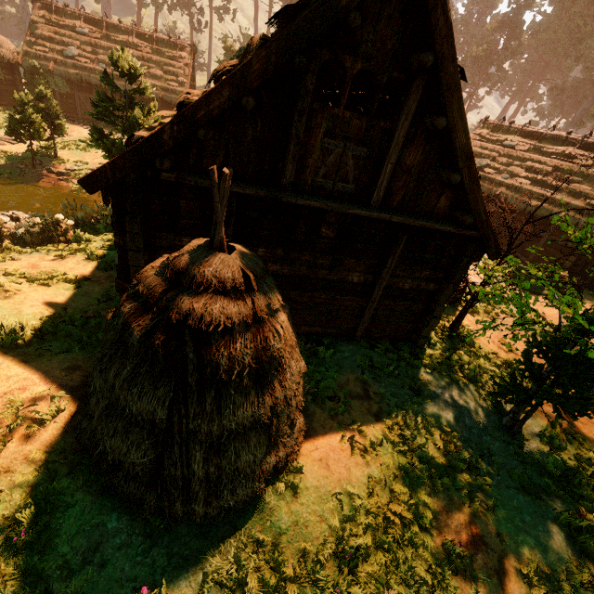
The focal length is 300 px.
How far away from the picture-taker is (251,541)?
405 centimetres

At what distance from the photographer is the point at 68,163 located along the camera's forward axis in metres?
18.0

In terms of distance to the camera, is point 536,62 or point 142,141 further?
point 536,62

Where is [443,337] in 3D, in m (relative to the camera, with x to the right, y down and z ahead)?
(4.86, 1.34, 9.88)

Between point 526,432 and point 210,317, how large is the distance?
8.60 meters

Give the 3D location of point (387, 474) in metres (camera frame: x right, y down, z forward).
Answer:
(1.68, 3.30, 5.51)

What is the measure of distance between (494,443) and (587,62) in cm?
6917

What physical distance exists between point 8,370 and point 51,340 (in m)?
0.94

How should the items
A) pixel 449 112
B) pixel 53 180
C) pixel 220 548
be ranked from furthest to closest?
1. pixel 53 180
2. pixel 449 112
3. pixel 220 548

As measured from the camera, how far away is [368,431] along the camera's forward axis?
5973 millimetres

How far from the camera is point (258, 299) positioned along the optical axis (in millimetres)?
3594

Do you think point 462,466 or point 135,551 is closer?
point 135,551

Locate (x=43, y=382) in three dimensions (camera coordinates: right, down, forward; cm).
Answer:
(-402, 136, 470)

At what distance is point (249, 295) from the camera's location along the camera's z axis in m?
3.56

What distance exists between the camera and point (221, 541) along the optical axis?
3953mm

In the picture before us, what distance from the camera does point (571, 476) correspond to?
645cm

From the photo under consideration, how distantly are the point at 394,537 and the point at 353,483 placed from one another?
1.03 meters

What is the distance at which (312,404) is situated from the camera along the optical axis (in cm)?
609

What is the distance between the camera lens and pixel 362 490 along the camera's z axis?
5.07 meters

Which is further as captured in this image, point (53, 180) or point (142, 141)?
point (53, 180)

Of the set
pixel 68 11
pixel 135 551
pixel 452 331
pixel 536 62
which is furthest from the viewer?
pixel 536 62

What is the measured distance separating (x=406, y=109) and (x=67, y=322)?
825 centimetres

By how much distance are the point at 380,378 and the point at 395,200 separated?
14.4 ft
